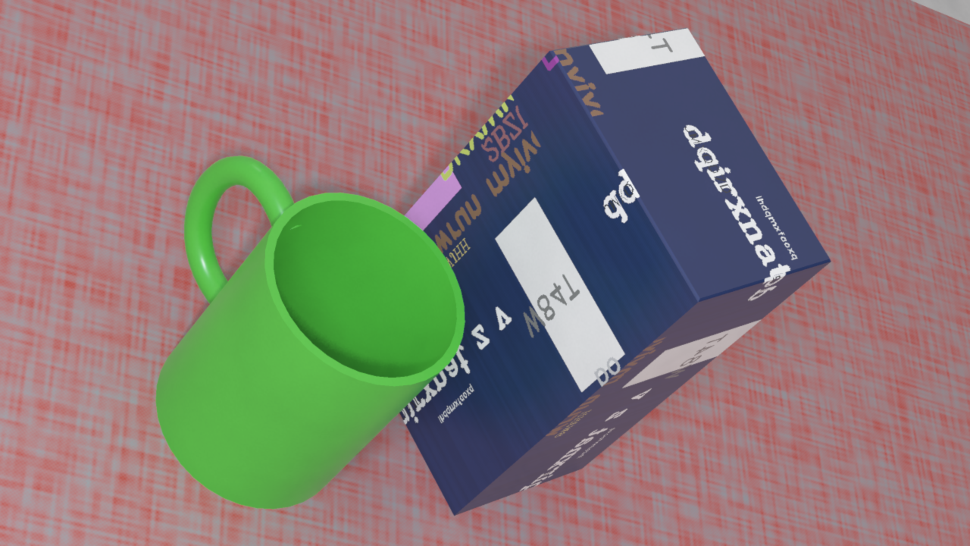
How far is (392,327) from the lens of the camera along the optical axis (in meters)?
0.686

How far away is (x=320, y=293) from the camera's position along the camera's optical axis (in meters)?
0.697

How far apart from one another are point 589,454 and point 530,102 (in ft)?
0.527

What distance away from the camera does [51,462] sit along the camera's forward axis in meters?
0.652

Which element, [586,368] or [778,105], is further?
[778,105]

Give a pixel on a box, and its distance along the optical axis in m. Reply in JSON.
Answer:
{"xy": [597, 260], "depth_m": 0.643}

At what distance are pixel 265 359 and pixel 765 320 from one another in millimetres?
310

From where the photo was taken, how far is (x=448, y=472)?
2.367ft

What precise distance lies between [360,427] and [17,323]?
12.6 cm

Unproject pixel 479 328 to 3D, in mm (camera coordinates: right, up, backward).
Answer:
(-2, -20, -693)

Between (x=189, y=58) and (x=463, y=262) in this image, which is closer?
(x=463, y=262)

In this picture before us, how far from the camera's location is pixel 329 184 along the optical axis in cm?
77.9

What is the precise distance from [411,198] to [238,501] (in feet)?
0.560

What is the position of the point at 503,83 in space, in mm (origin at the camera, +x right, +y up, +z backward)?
(8, 83, -863)

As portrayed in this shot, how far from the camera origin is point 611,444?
0.783m

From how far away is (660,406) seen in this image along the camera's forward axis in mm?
808

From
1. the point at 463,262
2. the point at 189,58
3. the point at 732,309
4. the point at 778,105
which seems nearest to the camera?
the point at 732,309

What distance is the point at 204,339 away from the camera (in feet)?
2.151
